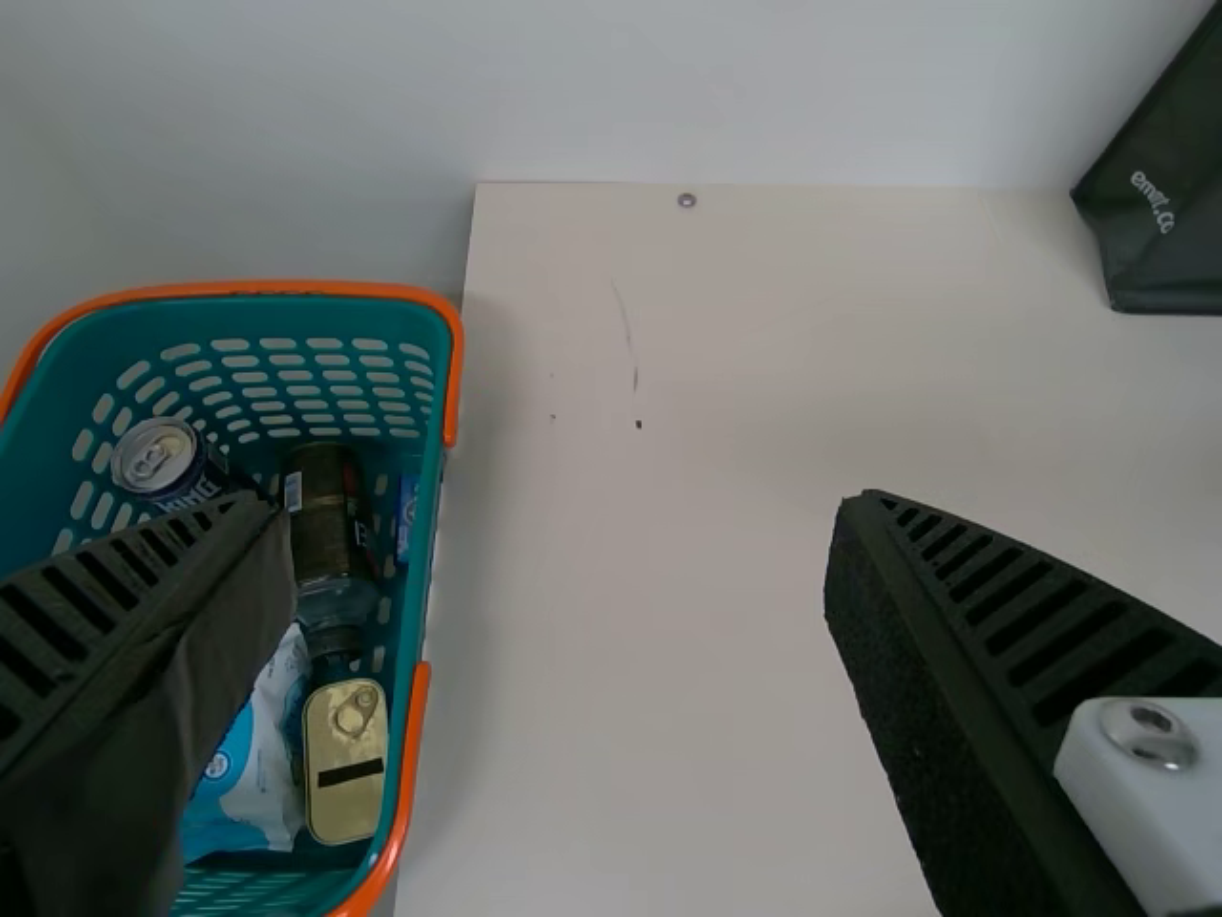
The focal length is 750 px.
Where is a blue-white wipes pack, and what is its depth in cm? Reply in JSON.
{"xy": [249, 803], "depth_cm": 47.4}
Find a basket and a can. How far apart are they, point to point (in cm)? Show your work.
Basket: at (270, 363), depth ≈ 55.5 cm
Can: at (163, 463), depth ≈ 47.4 cm
Difference in the image plane ≈ 7.9 cm
Depth difference = 55.5 − 47.4 = 8.1 cm
Straight-line distance = √(difference in the image plane² + depth difference²) = √(7.9² + 8.1²) = 11.3 cm
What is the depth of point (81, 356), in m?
0.47
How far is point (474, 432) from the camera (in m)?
0.50
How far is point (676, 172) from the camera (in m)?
0.60
